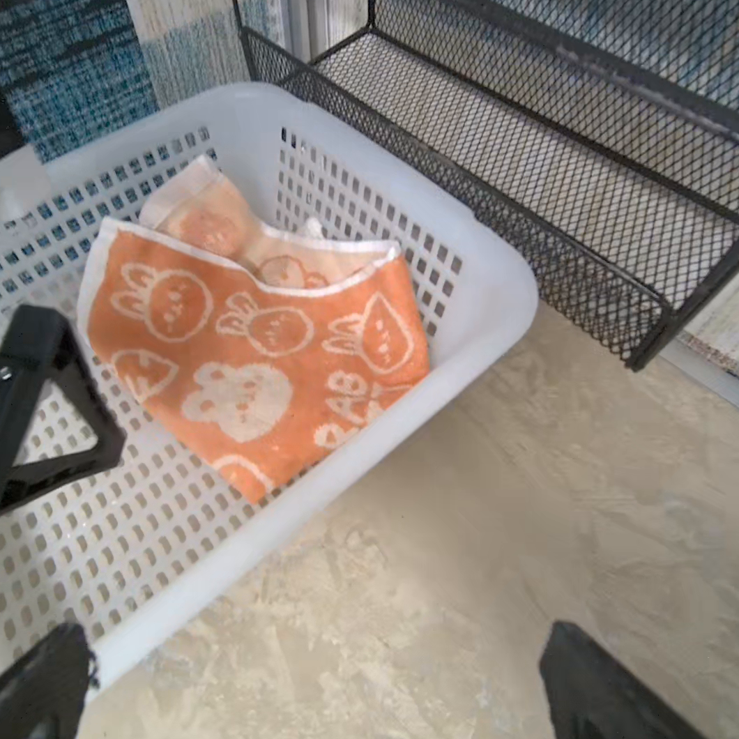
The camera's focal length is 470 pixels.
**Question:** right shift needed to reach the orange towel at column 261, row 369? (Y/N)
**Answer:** N

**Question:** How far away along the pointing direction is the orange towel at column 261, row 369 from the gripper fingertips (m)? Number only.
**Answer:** 0.197

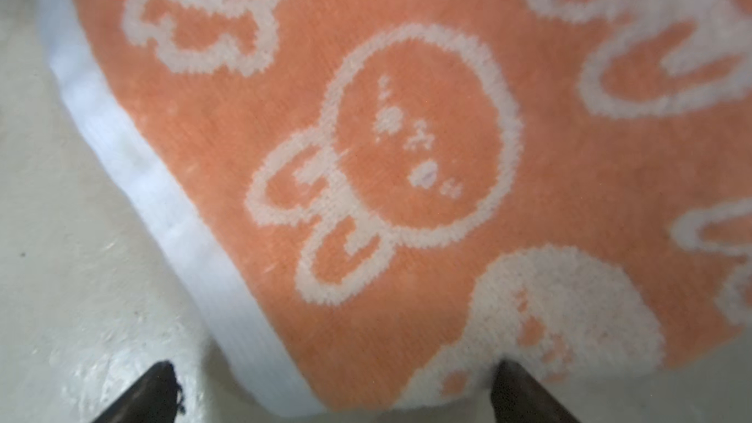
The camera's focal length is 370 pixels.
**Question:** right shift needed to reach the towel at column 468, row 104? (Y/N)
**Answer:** Y

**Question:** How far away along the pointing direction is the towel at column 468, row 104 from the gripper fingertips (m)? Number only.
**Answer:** 0.019

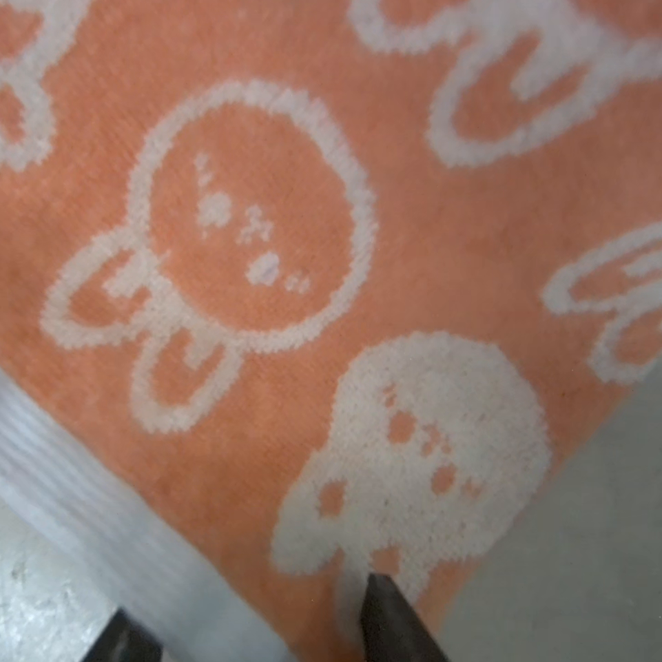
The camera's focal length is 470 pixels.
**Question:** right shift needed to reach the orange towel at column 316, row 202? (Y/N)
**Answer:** Y

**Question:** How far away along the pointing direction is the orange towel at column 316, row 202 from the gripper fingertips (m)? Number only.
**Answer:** 0.037

